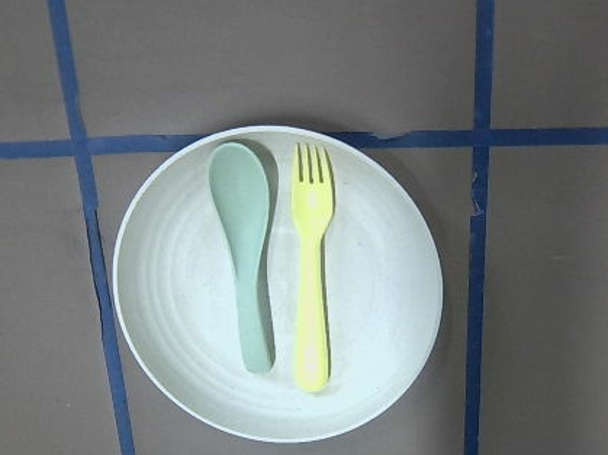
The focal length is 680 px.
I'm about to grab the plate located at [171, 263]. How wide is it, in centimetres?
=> 19.8 cm
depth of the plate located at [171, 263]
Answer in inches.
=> 16.7 in
